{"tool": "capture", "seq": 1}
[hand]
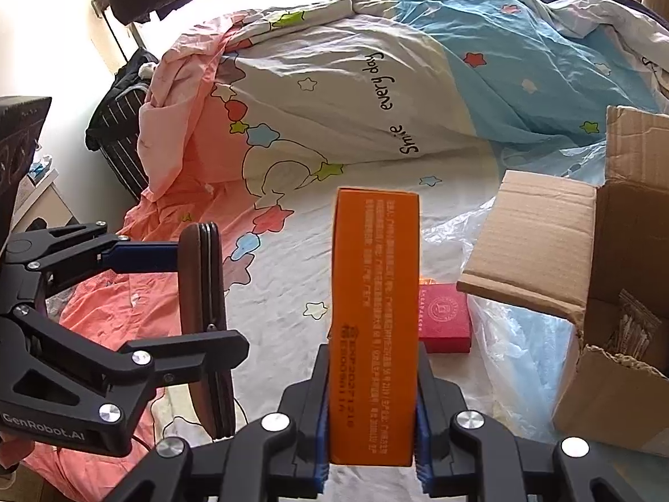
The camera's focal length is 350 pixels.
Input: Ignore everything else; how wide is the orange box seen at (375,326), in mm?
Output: 22 mm
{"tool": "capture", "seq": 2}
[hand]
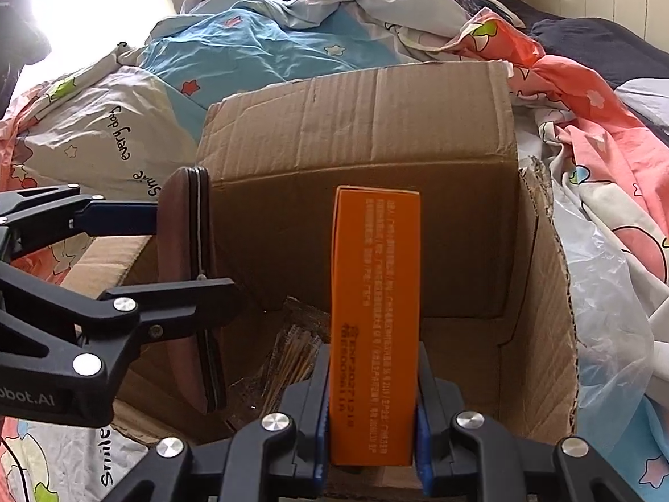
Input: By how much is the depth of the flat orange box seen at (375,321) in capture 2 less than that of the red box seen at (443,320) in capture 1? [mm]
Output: 251 mm
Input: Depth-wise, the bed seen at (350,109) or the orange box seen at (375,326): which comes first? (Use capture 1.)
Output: The orange box
